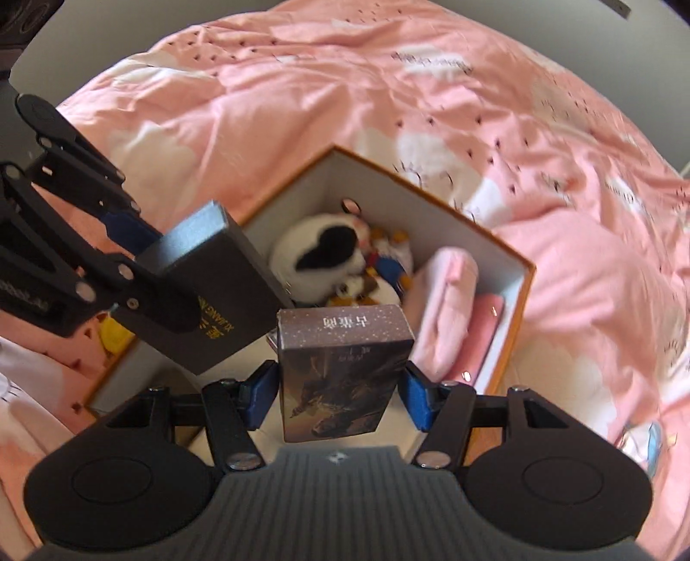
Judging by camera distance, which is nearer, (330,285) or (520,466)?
(520,466)

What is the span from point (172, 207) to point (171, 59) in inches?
15.64

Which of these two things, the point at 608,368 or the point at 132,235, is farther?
the point at 608,368

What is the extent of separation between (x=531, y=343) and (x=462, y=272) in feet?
0.38

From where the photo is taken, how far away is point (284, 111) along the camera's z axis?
362 mm

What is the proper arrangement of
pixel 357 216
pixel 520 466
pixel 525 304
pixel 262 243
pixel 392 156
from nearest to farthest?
pixel 520 466 < pixel 525 304 < pixel 262 243 < pixel 357 216 < pixel 392 156

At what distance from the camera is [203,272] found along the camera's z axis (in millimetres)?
133

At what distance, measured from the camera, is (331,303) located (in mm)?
285

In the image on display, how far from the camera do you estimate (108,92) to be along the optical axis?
310 mm

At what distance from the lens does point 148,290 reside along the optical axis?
0.11 metres

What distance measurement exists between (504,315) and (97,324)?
402mm

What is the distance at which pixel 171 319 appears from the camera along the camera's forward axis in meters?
0.13

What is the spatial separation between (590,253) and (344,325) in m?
0.35

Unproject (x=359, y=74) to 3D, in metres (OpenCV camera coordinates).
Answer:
(0.034, -0.360, 0.453)

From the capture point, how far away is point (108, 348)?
272 millimetres

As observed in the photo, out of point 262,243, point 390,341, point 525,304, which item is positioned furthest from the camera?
point 262,243

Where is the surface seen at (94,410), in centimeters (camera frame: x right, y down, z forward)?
(-16.0, 7.8, 15.6)

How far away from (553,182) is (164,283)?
565mm

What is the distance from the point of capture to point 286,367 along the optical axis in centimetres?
11.5

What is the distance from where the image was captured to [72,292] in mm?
72

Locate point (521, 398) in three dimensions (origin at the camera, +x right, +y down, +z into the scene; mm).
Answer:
(52, 31, 79)

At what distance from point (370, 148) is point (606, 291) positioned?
0.34m

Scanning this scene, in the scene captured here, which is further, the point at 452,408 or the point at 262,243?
the point at 262,243
